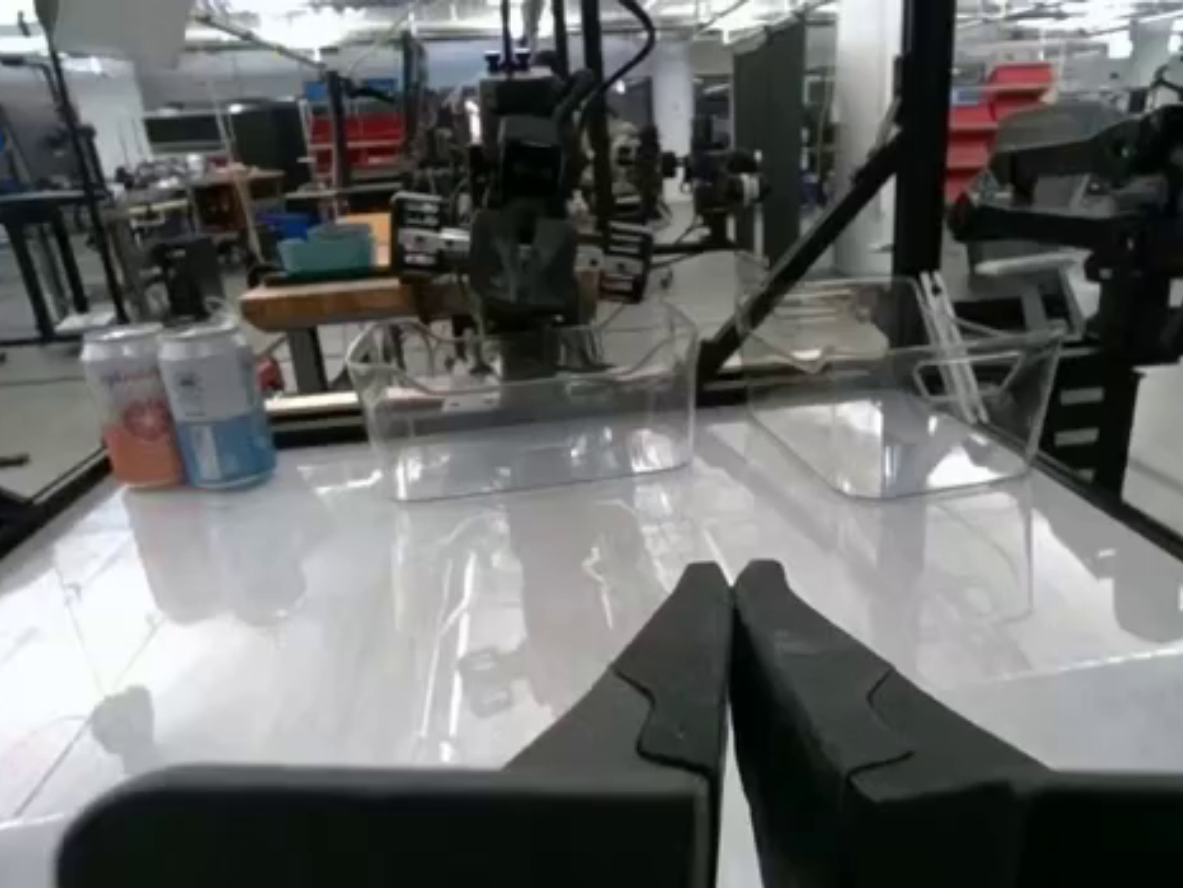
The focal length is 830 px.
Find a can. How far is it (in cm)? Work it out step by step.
Pixel: (120, 351)
Endpoints: (119, 327), (142, 485)
Size in pixels = √((142 - 119)² + (485 - 327)²) = 160 px
Real size ≈ 12.6 cm
Depth = focal length · real size / size in pixels = 830 · 12.6 / 160 = 65.4 cm
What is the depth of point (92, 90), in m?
3.844
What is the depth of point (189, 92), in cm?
390.9
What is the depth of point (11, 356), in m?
4.316
